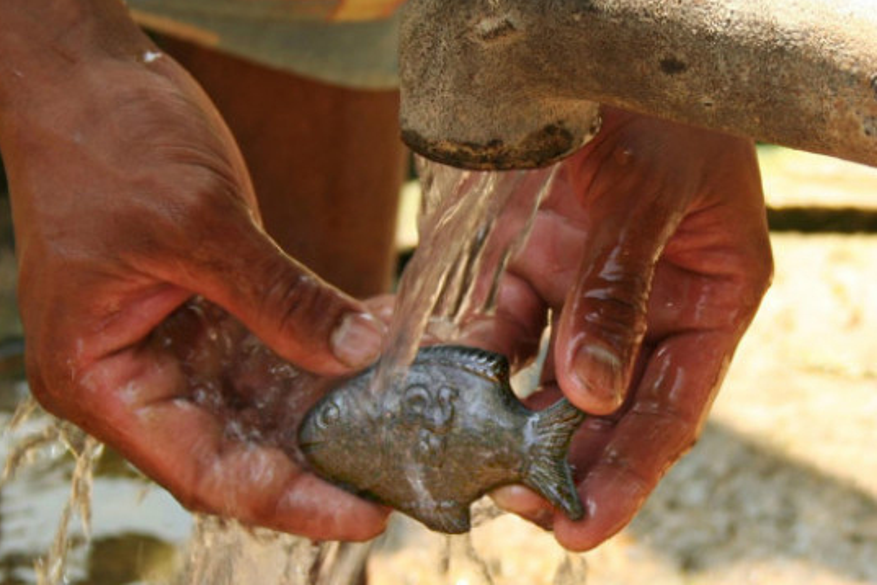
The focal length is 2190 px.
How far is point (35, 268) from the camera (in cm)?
56.9
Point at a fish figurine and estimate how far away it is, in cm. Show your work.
Position in the image: (443, 437)
Opposite edges: (299, 430), (567, 446)
Apparent size = sqrt((567 - 299)^2 + (446 - 430)^2) = 268 px
True size ≈ 7.2 cm
Distance = focal length * true size / apparent size = 2190 * 7.2 / 268 = 58.8 cm
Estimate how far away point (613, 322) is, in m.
0.565
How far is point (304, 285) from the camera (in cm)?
56.3
